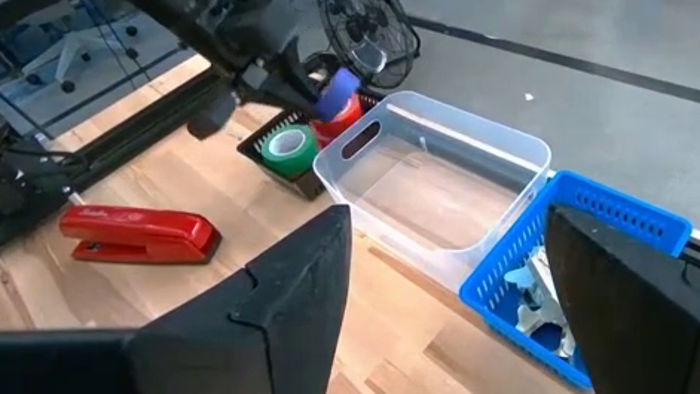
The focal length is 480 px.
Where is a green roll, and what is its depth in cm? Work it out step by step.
Position in the image: (290, 146)
Edges: (267, 163), (316, 138)
Apparent size = sqrt((316 - 267)^2 + (163 - 138)^2) = 55 px
Actual size: about 6.0 cm
Distance from the camera = focal length * actual size / apparent size = 480 * 6.0 / 55 = 52.4 cm
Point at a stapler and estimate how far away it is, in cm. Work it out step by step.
Position in the image: (125, 234)
Edges: (61, 231), (221, 240)
Apparent size = sqrt((221 - 61)^2 + (240 - 231)^2) = 160 px
Actual size: about 17.5 cm
Distance from the camera = focal length * actual size / apparent size = 480 * 17.5 / 160 = 52.5 cm
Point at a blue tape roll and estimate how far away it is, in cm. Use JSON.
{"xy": [339, 89], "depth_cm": 52.3}
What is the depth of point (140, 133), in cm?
70.1
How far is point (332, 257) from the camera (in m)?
0.085
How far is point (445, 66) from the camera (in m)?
2.286
